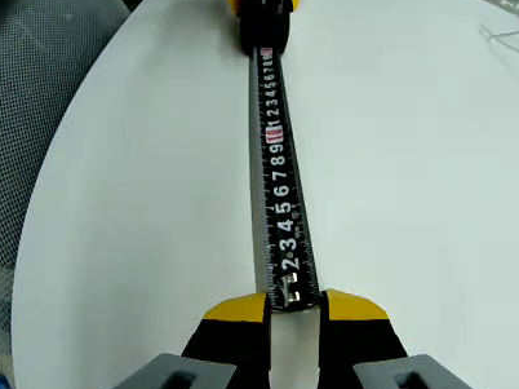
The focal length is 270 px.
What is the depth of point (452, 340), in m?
0.110
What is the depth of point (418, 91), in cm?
22.0
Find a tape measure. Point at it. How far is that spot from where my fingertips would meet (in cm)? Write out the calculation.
Where the fingertips would meet: pixel (304, 281), depth: about 12.5 cm
Tape measure: pixel (291, 281), depth: about 12.3 cm
Forward = object depth - fingertip depth = 12.3 - 12.5 = -0.2 cm
Right of the fingertips: about -0.7 cm
Down from the fingertips: about -0.2 cm
Straight-line distance = sqrt(forward^2 + right^2 + down^2) = sqrt((-0.2)^2 + (-0.7)^2 + (-0.2)^2) = 0.8 cm
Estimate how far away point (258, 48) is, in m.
0.240
